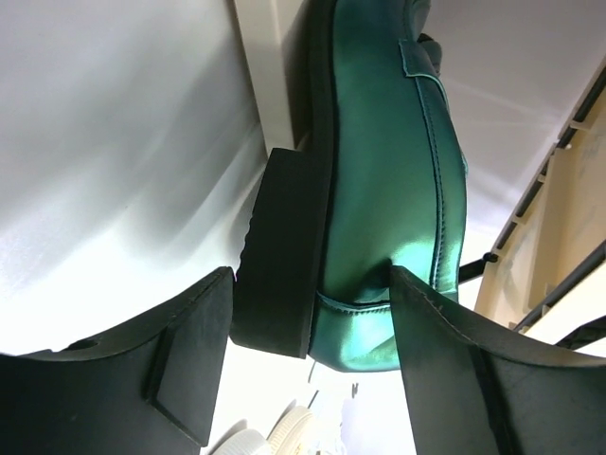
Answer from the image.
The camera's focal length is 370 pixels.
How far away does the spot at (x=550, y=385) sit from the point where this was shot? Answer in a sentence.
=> The spot at (x=550, y=385) sits 5 centimetres from the camera.
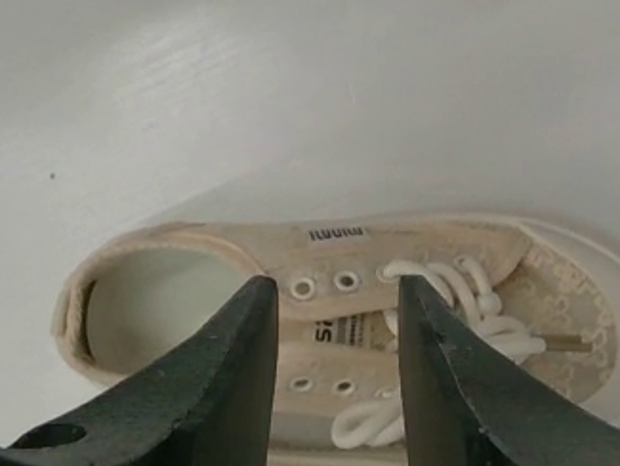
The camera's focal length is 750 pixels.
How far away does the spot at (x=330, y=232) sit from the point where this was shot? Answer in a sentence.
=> The spot at (x=330, y=232) sits 28 centimetres from the camera.
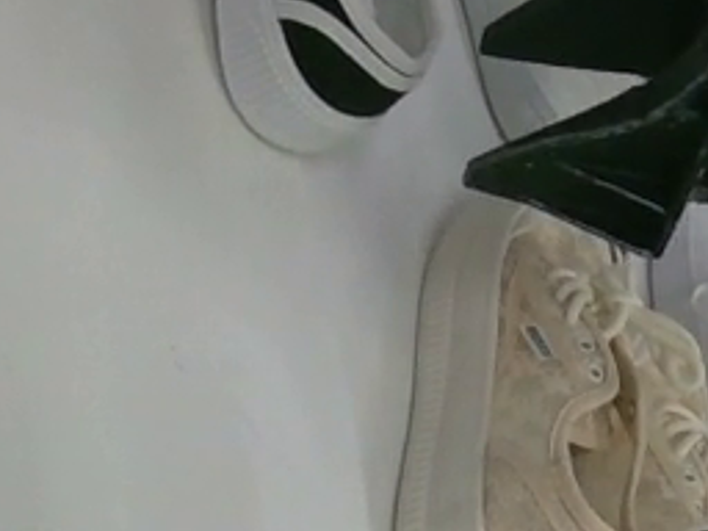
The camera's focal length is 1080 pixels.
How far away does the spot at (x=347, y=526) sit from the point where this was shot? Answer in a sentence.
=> The spot at (x=347, y=526) sits 44 centimetres from the camera.
